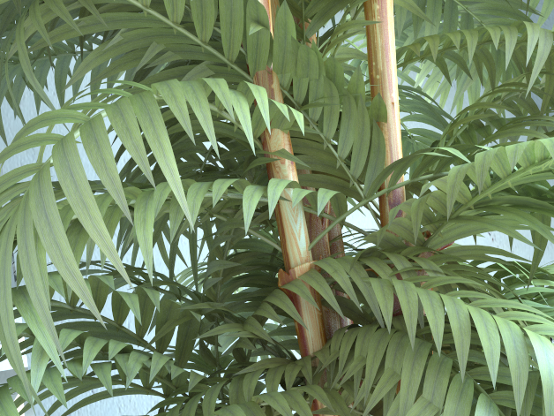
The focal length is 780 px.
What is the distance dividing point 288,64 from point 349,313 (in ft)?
0.74

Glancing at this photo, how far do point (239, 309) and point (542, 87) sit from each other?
0.38 meters

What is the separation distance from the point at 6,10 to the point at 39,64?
0.16 metres

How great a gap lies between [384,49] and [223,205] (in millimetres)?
189

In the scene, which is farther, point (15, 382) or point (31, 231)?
point (15, 382)

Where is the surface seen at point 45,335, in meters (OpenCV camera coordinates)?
(-0.14, 0.08, 0.48)

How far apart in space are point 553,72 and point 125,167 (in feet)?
1.49

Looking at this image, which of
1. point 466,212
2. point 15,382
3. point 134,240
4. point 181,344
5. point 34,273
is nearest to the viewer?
point 34,273

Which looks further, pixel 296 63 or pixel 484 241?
pixel 484 241

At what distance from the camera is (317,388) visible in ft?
1.82

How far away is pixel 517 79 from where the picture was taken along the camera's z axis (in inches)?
30.0

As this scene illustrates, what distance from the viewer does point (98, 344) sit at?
0.55 m

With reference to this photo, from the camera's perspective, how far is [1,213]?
0.47 m

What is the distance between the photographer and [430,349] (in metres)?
0.56

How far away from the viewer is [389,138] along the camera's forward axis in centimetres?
66

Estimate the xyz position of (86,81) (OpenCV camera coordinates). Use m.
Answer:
(-0.42, -0.28, 1.74)

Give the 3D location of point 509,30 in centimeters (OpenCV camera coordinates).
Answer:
(20, -15, 69)

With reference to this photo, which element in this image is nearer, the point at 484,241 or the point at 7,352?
the point at 7,352

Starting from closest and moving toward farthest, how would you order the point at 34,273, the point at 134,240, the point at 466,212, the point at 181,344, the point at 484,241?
the point at 34,273, the point at 134,240, the point at 466,212, the point at 181,344, the point at 484,241

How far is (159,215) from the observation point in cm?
63

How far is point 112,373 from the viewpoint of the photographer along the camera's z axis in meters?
1.66

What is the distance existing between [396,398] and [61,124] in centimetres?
136

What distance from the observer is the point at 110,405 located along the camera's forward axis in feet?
5.40
